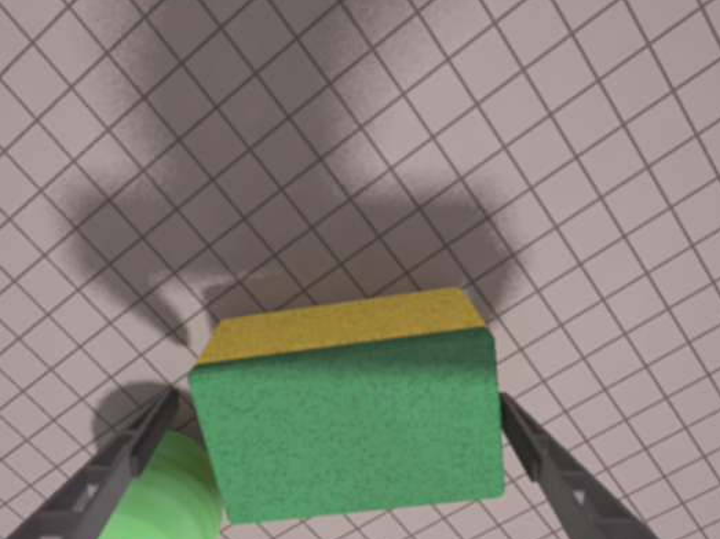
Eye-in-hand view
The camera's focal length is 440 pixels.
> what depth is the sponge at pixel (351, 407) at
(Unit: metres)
0.137 metres.
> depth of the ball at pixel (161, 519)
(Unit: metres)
0.141 metres.
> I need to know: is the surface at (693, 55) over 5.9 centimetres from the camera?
Yes.
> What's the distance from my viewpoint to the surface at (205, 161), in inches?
5.9 inches.
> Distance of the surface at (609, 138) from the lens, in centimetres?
15.2 centimetres.
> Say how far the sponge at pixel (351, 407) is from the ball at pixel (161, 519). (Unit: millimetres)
73 millimetres.
